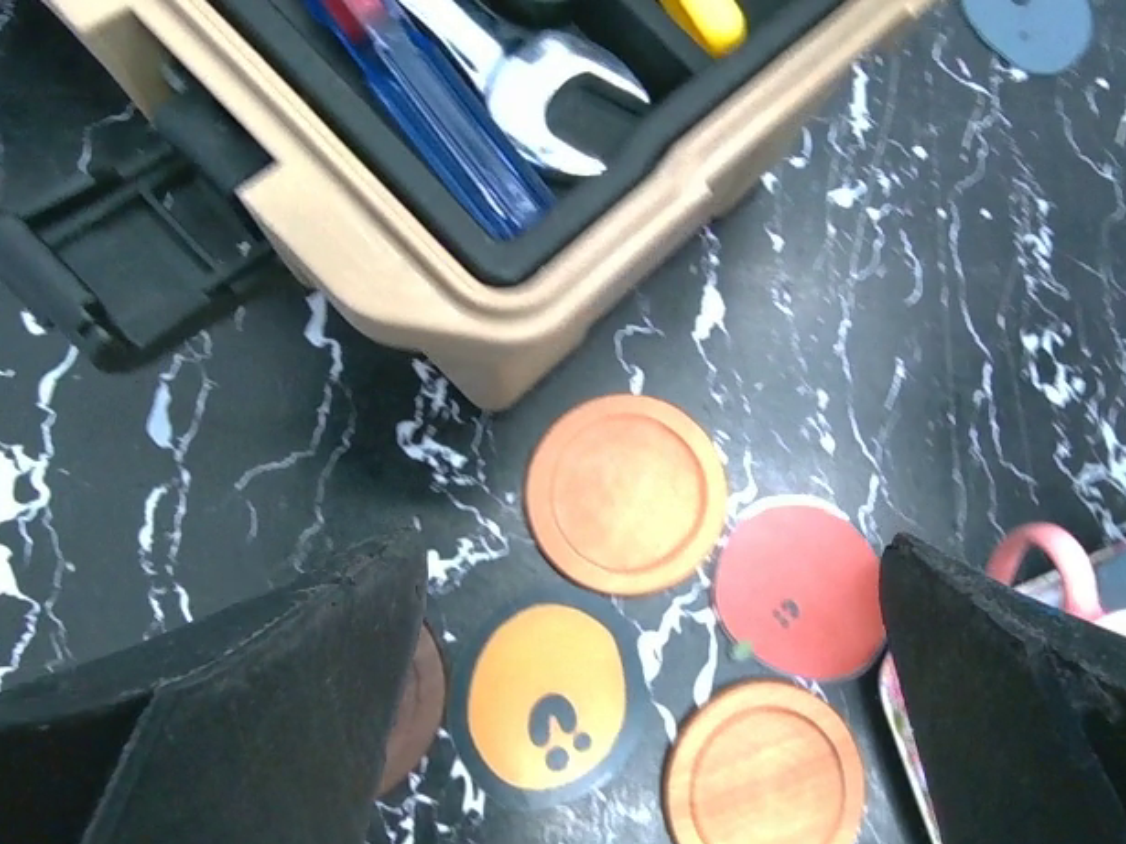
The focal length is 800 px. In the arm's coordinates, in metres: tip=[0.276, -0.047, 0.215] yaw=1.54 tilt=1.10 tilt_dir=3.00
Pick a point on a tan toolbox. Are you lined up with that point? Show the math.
Tan toolbox: at (475, 301)
Where the gripper would land, going straight down: (556, 583)
Error right in the image ≈ -0.036 m
Error up in the image ≈ 0.055 m
Image right, in the arm's axes = (cos(yaw), sin(yaw)) = (cos(1.54), sin(1.54)) = (0.031, 1.000)
Image up, in the arm's axes = (-sin(yaw), cos(yaw)) = (-1.000, 0.031)
Move = error right × image right + error up × image up = -0.036 × (0.031, 1.000) + 0.055 × (-1.000, 0.031) = (-0.056, -0.034) m
Goal = tip + move = (0.276, -0.047) + (-0.056, -0.034) = (0.220, -0.081) m
Length of the move = √((-0.056)² + (-0.034)²) = 0.066 m
Lined up (within 0.02 m)? 0.066 ≥ 0.02, so no
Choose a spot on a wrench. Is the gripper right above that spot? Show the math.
Wrench: at (519, 64)
Where the gripper would land, going straight down: (556, 583)
Error right in the image ≈ -0.028 m
Error up in the image ≈ 0.148 m
Image right, in the arm's axes = (cos(yaw), sin(yaw)) = (cos(1.54), sin(1.54)) = (0.031, 1.000)
Image up, in the arm's axes = (-sin(yaw), cos(yaw)) = (-1.000, 0.031)
Move = error right × image right + error up × image up = -0.028 × (0.031, 1.000) + 0.148 × (-1.000, 0.031) = (-0.149, -0.023) m
Goal = tip + move = (0.276, -0.047) + (-0.149, -0.023) = (0.127, -0.070) m
Length of the move = √((-0.149)² + (-0.023)²) = 0.151 m
Lined up (within 0.02 m)? 0.151 ≥ 0.02, so no
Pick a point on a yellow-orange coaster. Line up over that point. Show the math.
Yellow-orange coaster: at (627, 475)
Where the gripper would land, going straight down: (556, 583)
Error right in the image ≈ 0.030 m
Error up in the image ≈ 0.047 m
Image right, in the arm's axes = (cos(yaw), sin(yaw)) = (cos(1.54), sin(1.54)) = (0.031, 1.000)
Image up, in the arm's axes = (-sin(yaw), cos(yaw)) = (-1.000, 0.031)
Move = error right × image right + error up × image up = 0.030 × (0.031, 1.000) + 0.047 × (-1.000, 0.031) = (-0.046, 0.031) m
Goal = tip + move = (0.276, -0.047) + (-0.046, 0.031) = (0.230, -0.016) m
Length of the move = √((-0.046)² + 0.031²) = 0.055 m
Lined up to begin with (within 0.02 m)? 0.055 ≥ 0.02, so no
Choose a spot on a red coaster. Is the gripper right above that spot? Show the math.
Red coaster: at (799, 608)
Where the gripper would land, going straight down: (556, 583)
Error right in the image ≈ 0.110 m
Error up in the image ≈ -0.011 m
Image right, in the arm's axes = (cos(yaw), sin(yaw)) = (cos(1.54), sin(1.54)) = (0.031, 1.000)
Image up, in the arm's axes = (-sin(yaw), cos(yaw)) = (-1.000, 0.031)
Move = error right × image right + error up × image up = 0.110 × (0.031, 1.000) + (-0.011) × (-1.000, 0.031) = (0.014, 0.110) m
Goal = tip + move = (0.276, -0.047) + (0.014, 0.110) = (0.290, 0.063) m
Length of the move = √(0.014² + 0.110²) = 0.111 m
Lined up (within 0.02 m)? 0.111 ≥ 0.02, so no
